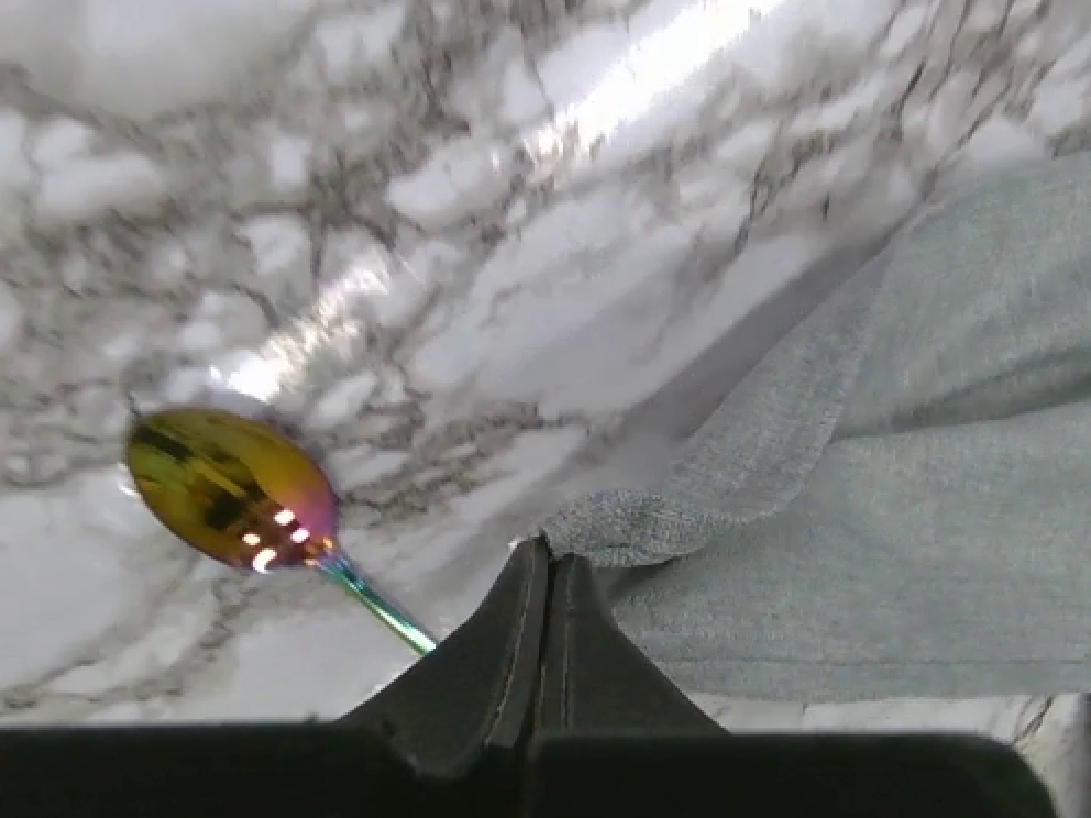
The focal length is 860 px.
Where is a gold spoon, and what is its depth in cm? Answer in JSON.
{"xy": [232, 489], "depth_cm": 23.6}
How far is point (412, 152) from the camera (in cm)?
25.9
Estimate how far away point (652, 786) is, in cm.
3.2
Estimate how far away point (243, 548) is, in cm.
24.6
